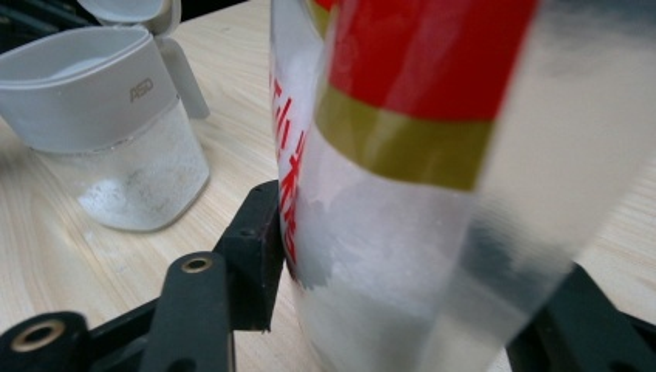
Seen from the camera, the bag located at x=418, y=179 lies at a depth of 5.5cm.
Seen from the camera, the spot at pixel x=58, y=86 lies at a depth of 14.7cm.
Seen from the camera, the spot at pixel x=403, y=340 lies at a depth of 6.8cm.
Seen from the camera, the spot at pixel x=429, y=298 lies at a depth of 6.3cm.
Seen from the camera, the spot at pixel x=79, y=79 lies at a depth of 14.9cm.
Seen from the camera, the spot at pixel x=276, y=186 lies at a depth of 10.1cm.
